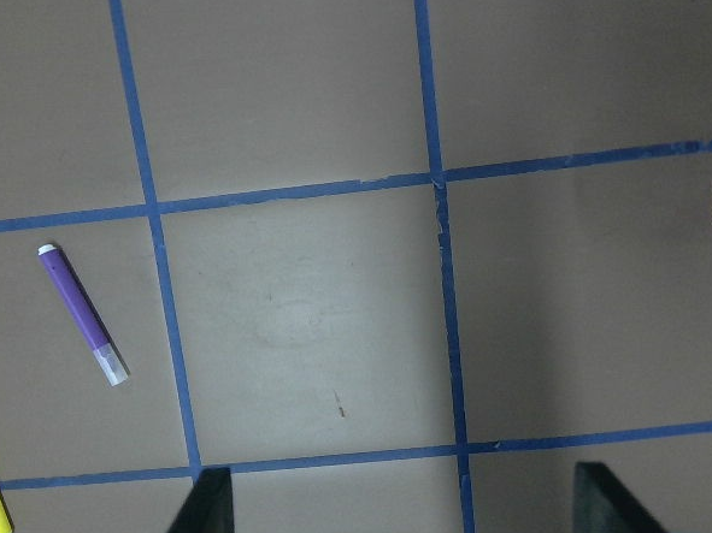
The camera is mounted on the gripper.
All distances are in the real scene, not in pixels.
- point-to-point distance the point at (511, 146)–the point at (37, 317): 43.3 centimeters
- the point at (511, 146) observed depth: 45.3 centimeters
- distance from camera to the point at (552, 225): 46.1 centimeters
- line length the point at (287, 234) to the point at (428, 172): 12.8 centimeters
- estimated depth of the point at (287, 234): 47.2 centimeters
